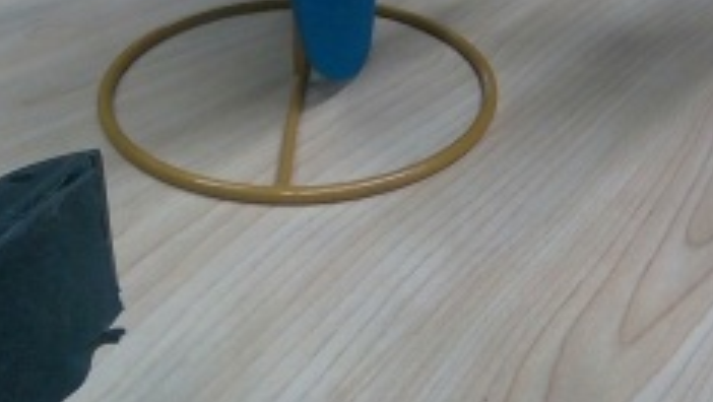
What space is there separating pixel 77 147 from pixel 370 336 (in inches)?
5.21

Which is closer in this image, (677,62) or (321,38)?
(321,38)

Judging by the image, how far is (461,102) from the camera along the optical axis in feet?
0.87

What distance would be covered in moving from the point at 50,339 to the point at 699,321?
0.16 meters

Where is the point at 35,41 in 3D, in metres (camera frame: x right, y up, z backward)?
(-0.149, 0.074, -0.303)

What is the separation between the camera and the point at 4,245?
70 mm

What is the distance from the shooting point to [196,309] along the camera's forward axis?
0.18 meters

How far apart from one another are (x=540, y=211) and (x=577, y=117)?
6.4 centimetres

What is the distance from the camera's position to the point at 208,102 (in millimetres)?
262

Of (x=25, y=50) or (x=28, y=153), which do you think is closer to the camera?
(x=28, y=153)

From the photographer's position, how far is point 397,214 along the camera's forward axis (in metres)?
0.21

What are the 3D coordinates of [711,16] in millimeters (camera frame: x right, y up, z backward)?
(185, 96, -334)

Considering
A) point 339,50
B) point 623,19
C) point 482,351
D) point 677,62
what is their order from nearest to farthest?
point 482,351 < point 339,50 < point 677,62 < point 623,19

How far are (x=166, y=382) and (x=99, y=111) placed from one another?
12.9cm

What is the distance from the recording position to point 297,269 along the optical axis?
19.3 cm

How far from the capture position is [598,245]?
202mm

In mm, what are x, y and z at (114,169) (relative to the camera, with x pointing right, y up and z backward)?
(-83, 11, -228)

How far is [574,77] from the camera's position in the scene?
0.28 meters

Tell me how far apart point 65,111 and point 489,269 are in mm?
173

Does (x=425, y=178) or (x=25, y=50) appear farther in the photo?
(x=25, y=50)

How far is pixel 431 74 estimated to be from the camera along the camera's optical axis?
0.924ft

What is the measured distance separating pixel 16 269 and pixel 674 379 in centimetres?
15.3

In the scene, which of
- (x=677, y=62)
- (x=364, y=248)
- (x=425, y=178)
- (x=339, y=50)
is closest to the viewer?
(x=364, y=248)
